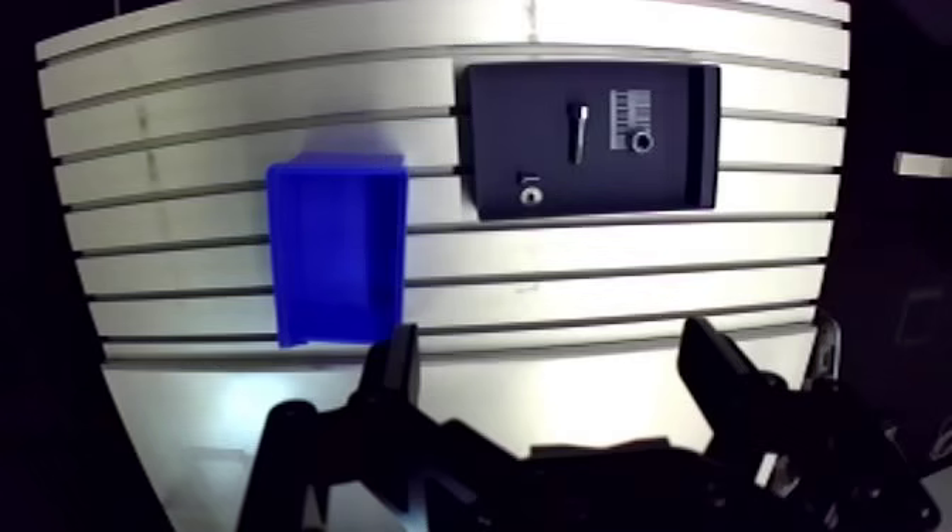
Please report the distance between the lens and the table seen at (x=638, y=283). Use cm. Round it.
Looks like 49 centimetres.
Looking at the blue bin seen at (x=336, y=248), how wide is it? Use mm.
About 103 millimetres.
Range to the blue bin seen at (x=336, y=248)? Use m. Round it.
That's 0.47 metres.
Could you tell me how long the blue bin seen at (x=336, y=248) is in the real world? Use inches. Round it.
Maybe 7 inches.
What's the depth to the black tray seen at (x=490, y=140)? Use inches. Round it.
It's roughly 17 inches from the lens.
